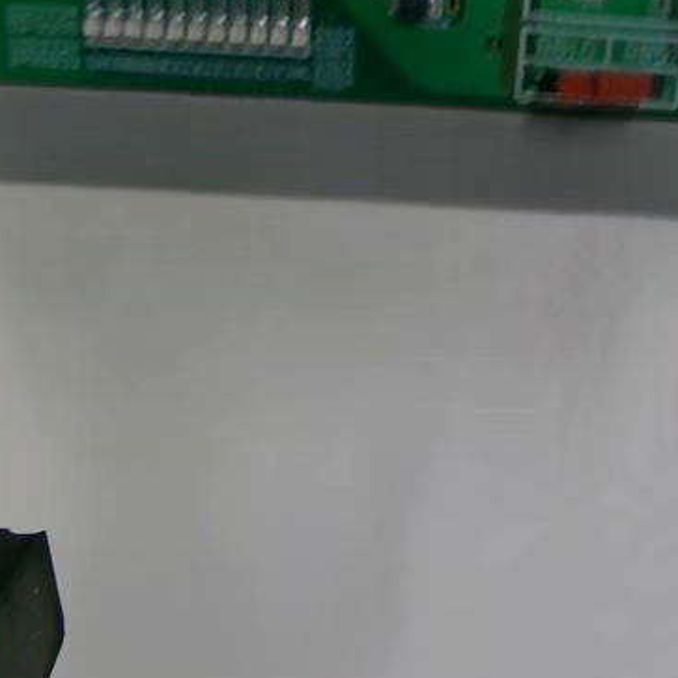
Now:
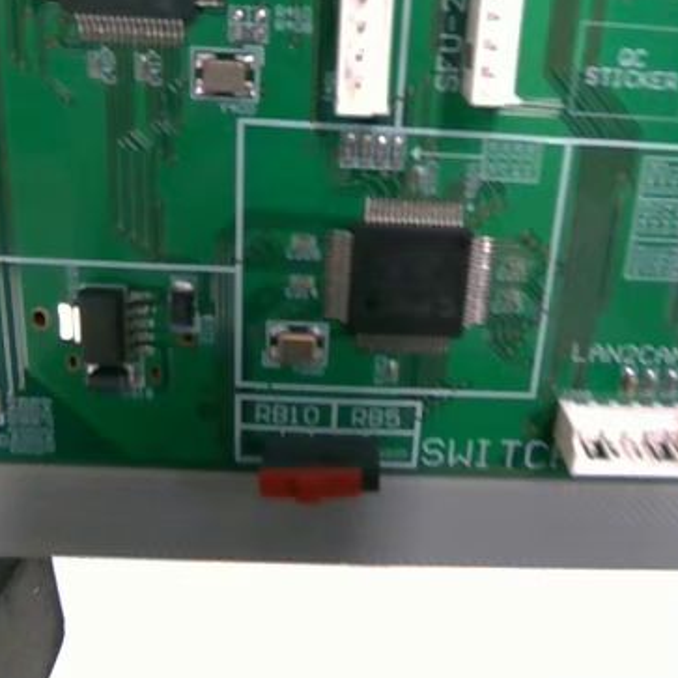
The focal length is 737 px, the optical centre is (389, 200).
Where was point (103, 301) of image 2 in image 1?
out of view
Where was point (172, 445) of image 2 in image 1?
[459, 82]
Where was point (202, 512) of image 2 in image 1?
[477, 157]
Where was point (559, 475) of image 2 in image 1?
out of view
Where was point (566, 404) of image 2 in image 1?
out of view
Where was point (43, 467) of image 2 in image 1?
[340, 105]
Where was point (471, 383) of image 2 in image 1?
out of view
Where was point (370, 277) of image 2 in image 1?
out of view
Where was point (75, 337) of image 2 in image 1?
out of view
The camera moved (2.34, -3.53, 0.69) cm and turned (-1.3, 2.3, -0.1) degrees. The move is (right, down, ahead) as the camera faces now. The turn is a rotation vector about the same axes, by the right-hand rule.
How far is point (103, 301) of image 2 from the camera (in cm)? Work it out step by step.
Match in image 1: out of view, so can't triangulate
Depth by eye: about 6.0 cm
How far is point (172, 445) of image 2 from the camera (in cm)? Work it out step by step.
Match in image 1: (459, 82)
Lens distortion: small
Without the rotation = (459, 82) rotated by (1.3, -2.3, 0.1) degrees = (430, 65)
Parallax in y = 65 - 445 = -380 px
Pixels from centre = 65 - 200 = -135 px
Depth = (focal length * move down - pixels from centre * move ahead) / parallax = (737 * (-3.53) - (-135) * 0.69) / (-380) = (-2601.61 - (-93.15)) / (-380) = -2508.46 / (-380) = 6.6 cm
